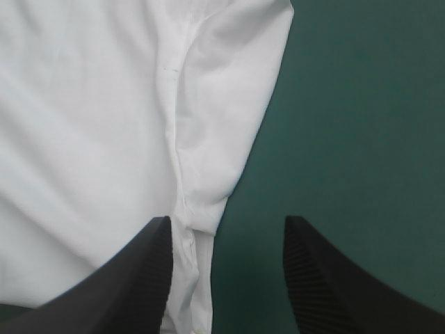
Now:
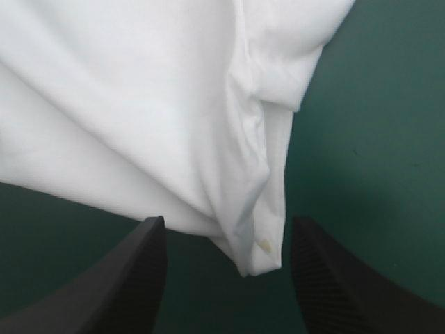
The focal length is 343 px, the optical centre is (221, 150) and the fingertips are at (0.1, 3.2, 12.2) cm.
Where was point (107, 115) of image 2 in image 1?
[92, 244]
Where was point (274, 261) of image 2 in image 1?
out of view
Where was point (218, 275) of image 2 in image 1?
out of view
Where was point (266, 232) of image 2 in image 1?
[200, 324]
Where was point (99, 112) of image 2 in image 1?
[86, 243]
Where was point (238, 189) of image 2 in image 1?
[180, 286]
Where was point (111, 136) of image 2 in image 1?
[95, 257]
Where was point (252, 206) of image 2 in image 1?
[190, 299]
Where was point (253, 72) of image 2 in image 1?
[187, 213]
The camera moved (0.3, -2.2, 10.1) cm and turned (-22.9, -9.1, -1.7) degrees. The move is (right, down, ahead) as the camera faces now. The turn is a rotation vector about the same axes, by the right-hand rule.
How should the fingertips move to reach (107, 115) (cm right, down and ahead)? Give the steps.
In image 1: (92, 244)
Lens distortion: small
Without the rotation = (92, 244) rotated by (22.9, 9.1, 1.7) degrees = (154, 100)
Parallax in x = 154 - 107 = 47 px
Pixels from centre = 154 - 221 = -67 px
Depth = (focal length · move right - pixels from centre · move ahead) / parallax = (343 · 0.3 - (-67) · 10.1) / 47 = (102.9 - (-676.7)) / 47 = 779.6 / 47 = 16.6 cm
Right of the camera = (x - centre x) · depth / focal length = (107 - 221) · 16.6 / 343 = -5.5 cm
Down from the camera = (y - centre y) · depth / focal length = (115 - 150) · 16.6 / 343 = -1.7 cm
Offset = (right, down, depth) - fingertips = (-5.5, -1.7, 16.6) - (0.1, 3.2, 12.2) = (-5.6, -4.9, 4.4) cm
If I closed now, would that point be between the fingertips? no
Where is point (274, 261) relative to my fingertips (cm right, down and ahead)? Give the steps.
In image 1: out of view, so can't triangulate
Depth by eye ≈ 15.5 cm
Right of the camera = (x - centre x) · depth / focal length = (274 - 221) · 15.5 / 343 = 2.4 cm
Down from the camera = (y - centre y) · depth / focal length = (261 - 150) · 15.5 / 343 = 5.0 cm
Offset = (right, down, depth) - fingertips = (2.4, 5.0, 15.5) - (0.1, 3.2, 12.2) = (2.3, 1.8, 3.3) cm
If I closed now, would that point be between the fingertips? no
